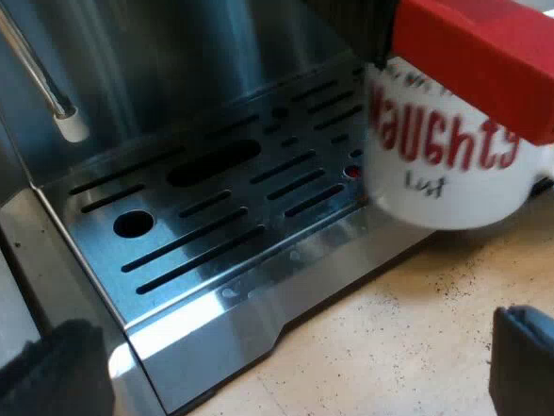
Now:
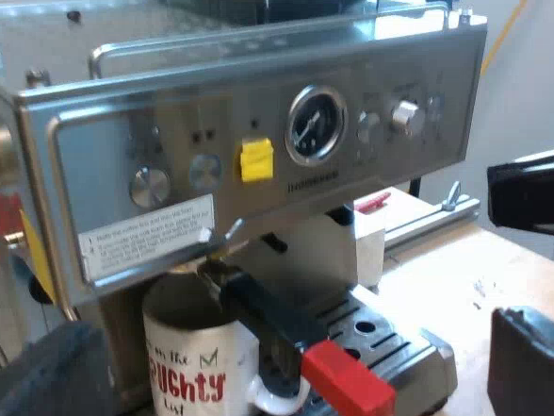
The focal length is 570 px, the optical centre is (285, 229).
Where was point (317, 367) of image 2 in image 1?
[437, 16]
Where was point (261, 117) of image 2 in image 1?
out of view
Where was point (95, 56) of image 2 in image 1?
out of view
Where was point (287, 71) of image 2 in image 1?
out of view
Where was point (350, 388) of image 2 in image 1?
[519, 48]
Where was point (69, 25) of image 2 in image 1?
out of view
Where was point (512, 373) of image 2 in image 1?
on the gripper
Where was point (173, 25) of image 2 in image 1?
out of view
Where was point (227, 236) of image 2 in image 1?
out of view
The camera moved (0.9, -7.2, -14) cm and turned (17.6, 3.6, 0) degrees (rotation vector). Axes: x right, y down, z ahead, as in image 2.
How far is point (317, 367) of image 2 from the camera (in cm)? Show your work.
In image 1: (437, 16)
Lens distortion: small
Corrected for the turn = (437, 16) rotated by (-17.6, -3.6, 0) degrees = (391, 202)
Parallax in y = 202 - 367 = -165 px
Pixels from centre = 202 - 229 = -27 px
Depth = (focal length · move down - pixels from centre · move ahead) / parallax = (570 · (-7.2) - (-27) · (-14)) / (-165) = (-4104 - 378) / (-165) = -4482 / (-165) = 27.2 cm
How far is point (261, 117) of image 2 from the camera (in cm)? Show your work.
In image 1: out of view, so can't triangulate
Estimated depth ≈ 29.1 cm
